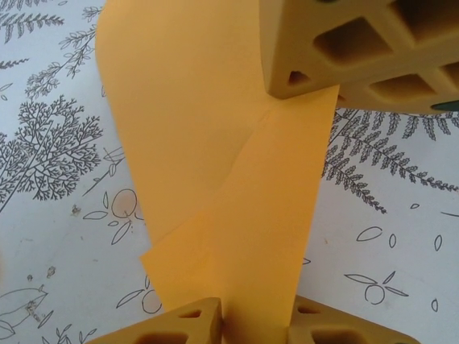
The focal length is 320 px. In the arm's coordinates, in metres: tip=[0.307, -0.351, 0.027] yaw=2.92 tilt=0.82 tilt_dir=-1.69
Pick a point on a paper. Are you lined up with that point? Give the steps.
Paper: at (240, 249)
Spot straight below the gripper: (249, 311)
Offset right in the picture ≈ 0.000 m
Offset up in the picture ≈ 0.015 m
Picture right, in the arm's axes = (cos(yaw), sin(yaw)) = (cos(2.92), sin(2.92)) = (-0.976, 0.220)
Picture up, in the arm's axes = (-sin(yaw), cos(yaw)) = (-0.220, -0.976)
Move = offset right × picture right + offset up × picture up = 0.000 × (-0.976, 0.220) + 0.015 × (-0.220, -0.976) = (-0.003, -0.015) m
New position = tip + move = (0.307, -0.351) + (-0.003, -0.015) = (0.304, -0.366) m
Length of the move = √((-0.003)² + (-0.015)²) = 0.015 m
Lined up (within 0.02 m)? 0.015 < 0.02, so yes
